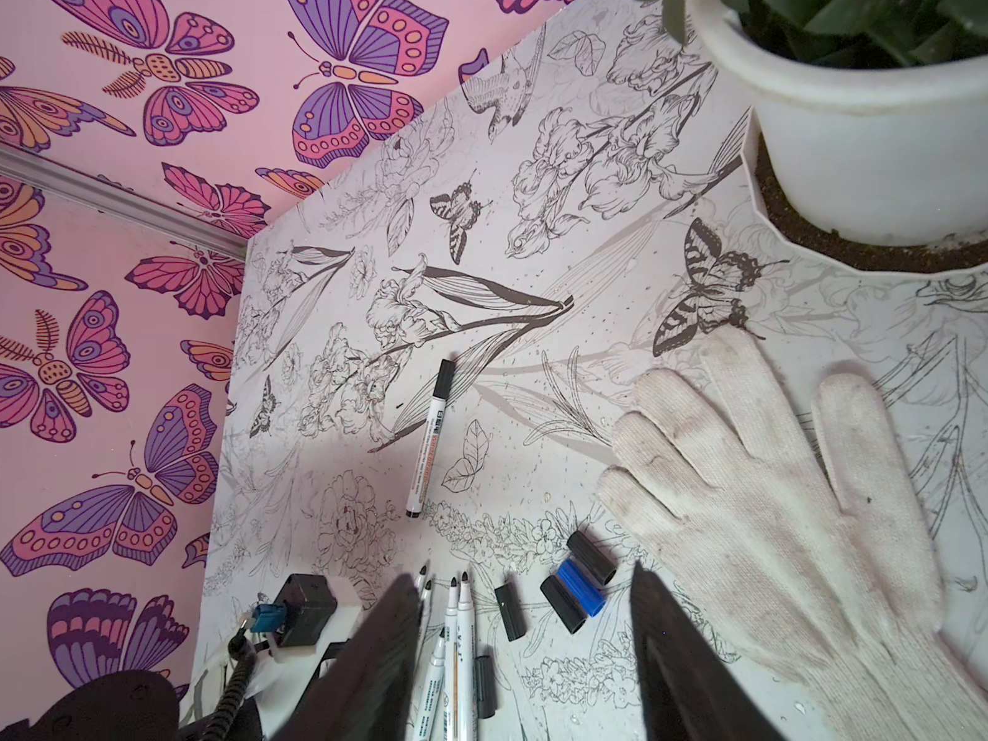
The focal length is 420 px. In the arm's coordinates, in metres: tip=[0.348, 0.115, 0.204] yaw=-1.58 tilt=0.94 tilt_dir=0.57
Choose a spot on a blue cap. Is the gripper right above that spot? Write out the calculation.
Blue cap: at (579, 587)
Spot straight below the gripper: (720, 535)
Error right in the image ~ -0.089 m
Error up in the image ~ -0.035 m
Image right, in the arm's axes = (cos(yaw), sin(yaw)) = (cos(-1.58), sin(-1.58)) = (-0.009, -1.000)
Image up, in the arm's axes = (-sin(yaw), cos(yaw)) = (1.000, -0.009)
Move = error right * image right + error up * image up = -0.089 * (-0.009, -1.000) + (-0.035) * (1.000, -0.009) = (-0.034, 0.089) m
Goal = tip + move = (0.348, 0.115) + (-0.034, 0.089) = (0.314, 0.204) m
Length of the move = sqrt((-0.034)**2 + 0.089**2) = 0.095 m
Lined up (within 0.02 m)? 0.095 >= 0.02, so no
